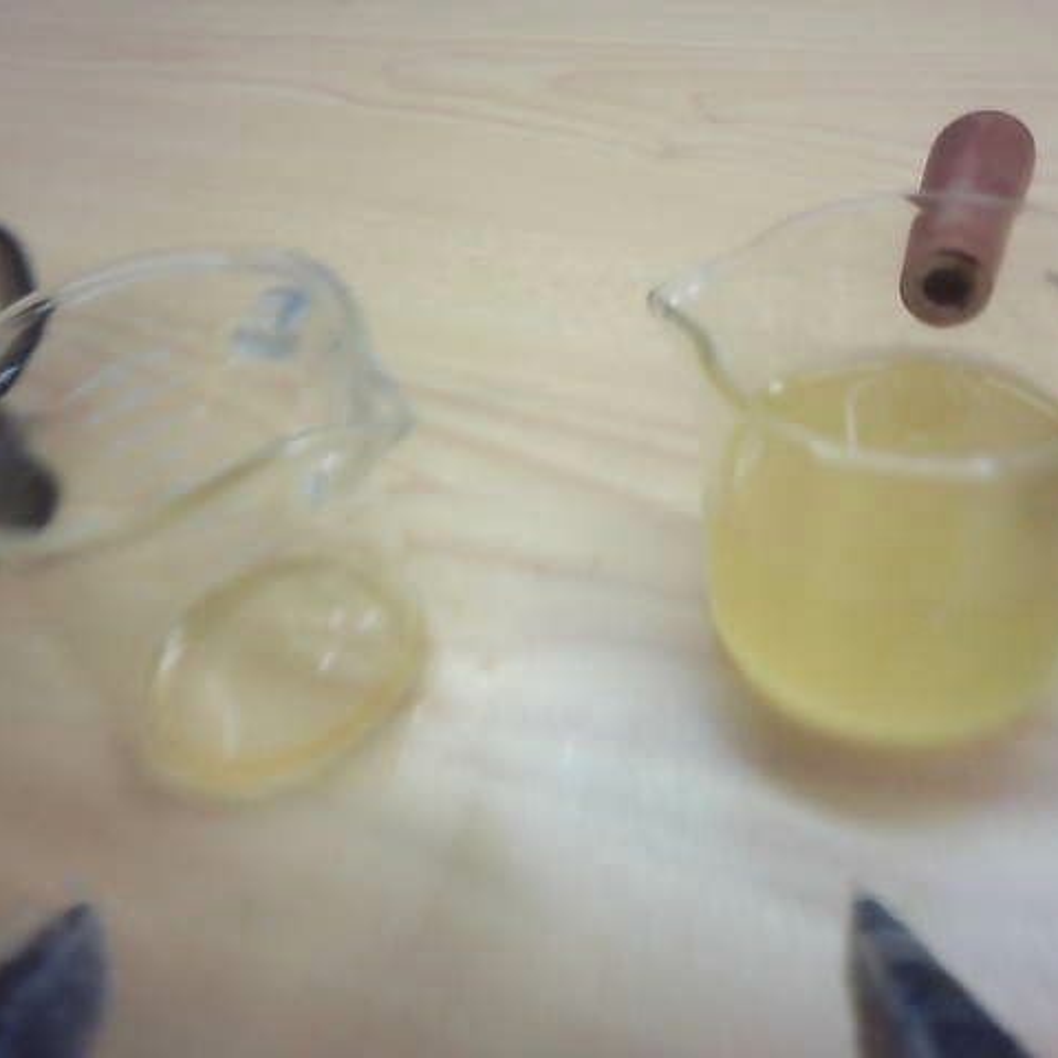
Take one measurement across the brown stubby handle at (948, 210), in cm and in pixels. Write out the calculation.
Actual size ~ 1.8 cm
Opposite edges: (909, 197), (1010, 233)
Apparent size = sqrt((1010 - 909)**2 + (233 - 197)**2) = 107 px
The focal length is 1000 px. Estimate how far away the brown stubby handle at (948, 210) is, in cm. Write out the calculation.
Depth = focal length * actual size / apparent size = 1000 * 1.8 / 107 = 16.8 cm
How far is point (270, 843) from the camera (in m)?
0.15
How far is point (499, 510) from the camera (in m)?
0.19
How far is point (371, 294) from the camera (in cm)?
25.0
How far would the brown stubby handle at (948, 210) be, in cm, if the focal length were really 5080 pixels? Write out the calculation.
Depth = focal length * actual size / apparent size = 5080 * 1.8 / 107 = 85.5 cm
